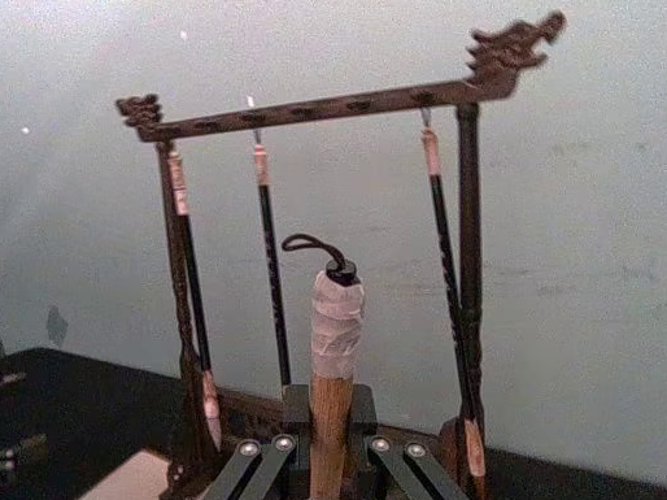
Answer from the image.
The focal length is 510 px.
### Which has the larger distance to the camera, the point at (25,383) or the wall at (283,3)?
the point at (25,383)

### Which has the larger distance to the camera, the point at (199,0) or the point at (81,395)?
the point at (81,395)

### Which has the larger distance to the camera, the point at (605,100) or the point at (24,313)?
the point at (24,313)

